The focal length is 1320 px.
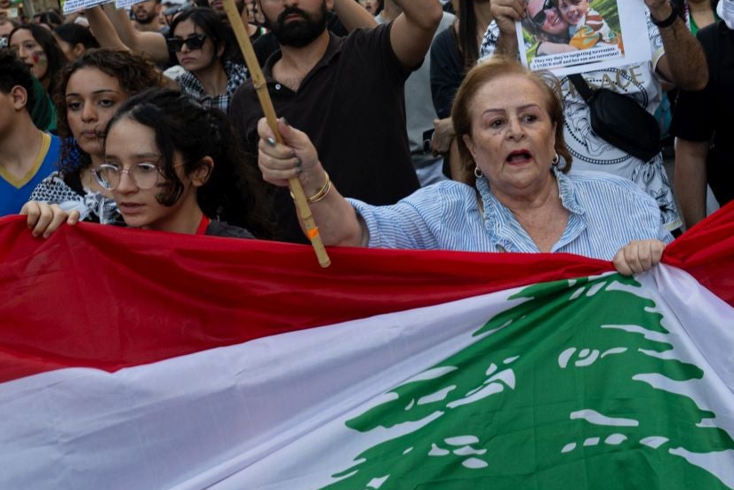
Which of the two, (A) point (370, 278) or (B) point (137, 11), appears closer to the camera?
(A) point (370, 278)

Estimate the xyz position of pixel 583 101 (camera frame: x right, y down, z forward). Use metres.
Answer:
(0.72, -0.48, 4.36)

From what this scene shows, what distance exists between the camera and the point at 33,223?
3041mm

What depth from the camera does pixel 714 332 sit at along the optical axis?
2.72 metres

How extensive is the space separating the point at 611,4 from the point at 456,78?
1758mm

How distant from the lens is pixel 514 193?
10.5ft

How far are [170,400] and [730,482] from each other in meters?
1.18

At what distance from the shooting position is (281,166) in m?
2.88

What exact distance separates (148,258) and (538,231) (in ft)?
3.03

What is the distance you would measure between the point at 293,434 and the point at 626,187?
1101 mm

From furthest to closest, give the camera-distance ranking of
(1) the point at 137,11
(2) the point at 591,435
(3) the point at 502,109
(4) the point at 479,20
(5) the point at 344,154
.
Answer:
1. (1) the point at 137,11
2. (4) the point at 479,20
3. (5) the point at 344,154
4. (3) the point at 502,109
5. (2) the point at 591,435

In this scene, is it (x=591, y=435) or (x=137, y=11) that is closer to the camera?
(x=591, y=435)

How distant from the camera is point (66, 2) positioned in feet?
20.4

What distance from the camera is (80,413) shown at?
2842 mm

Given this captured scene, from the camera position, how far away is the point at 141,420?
2832mm

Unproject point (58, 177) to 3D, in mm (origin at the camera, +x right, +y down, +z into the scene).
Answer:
(-1019, -223, 4490)

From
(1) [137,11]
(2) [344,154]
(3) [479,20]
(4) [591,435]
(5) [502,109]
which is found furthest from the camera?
(1) [137,11]

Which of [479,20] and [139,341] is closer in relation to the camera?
[139,341]

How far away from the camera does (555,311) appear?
9.30 feet

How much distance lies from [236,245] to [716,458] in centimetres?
115

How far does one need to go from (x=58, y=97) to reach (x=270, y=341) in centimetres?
224

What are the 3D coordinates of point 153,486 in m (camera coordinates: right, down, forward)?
(-0.44, 0.51, 2.80)

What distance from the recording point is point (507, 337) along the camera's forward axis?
2825mm
